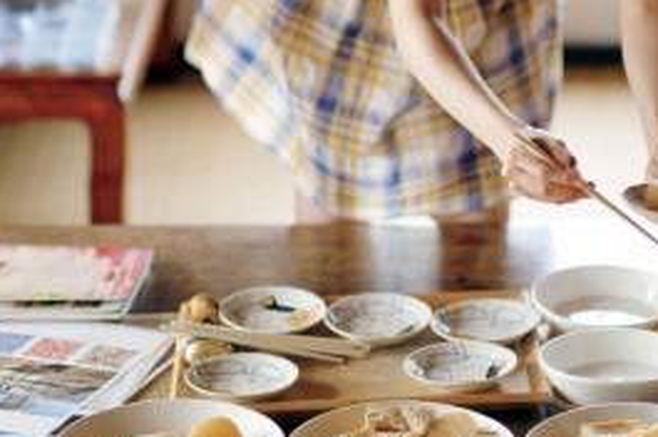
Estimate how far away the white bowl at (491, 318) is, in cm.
200.6
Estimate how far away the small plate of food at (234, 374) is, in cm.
188.0
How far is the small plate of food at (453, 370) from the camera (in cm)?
191.0
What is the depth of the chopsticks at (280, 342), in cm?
193.8
